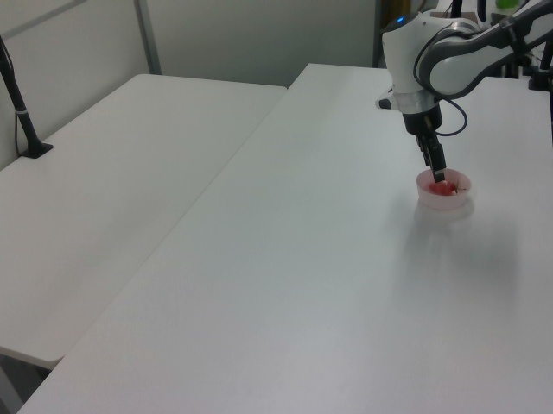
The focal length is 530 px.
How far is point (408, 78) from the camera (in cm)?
100.7
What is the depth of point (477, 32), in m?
0.947
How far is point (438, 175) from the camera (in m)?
1.118
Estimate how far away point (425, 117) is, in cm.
106.3
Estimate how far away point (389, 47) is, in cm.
98.6
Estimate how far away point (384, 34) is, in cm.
98.5
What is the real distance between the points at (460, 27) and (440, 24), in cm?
3.6
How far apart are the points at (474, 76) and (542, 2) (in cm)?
14.3
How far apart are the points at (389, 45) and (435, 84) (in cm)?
13.7
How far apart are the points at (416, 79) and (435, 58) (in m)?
0.118
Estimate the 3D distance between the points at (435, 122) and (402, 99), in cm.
8.7
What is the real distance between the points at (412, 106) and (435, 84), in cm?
13.5
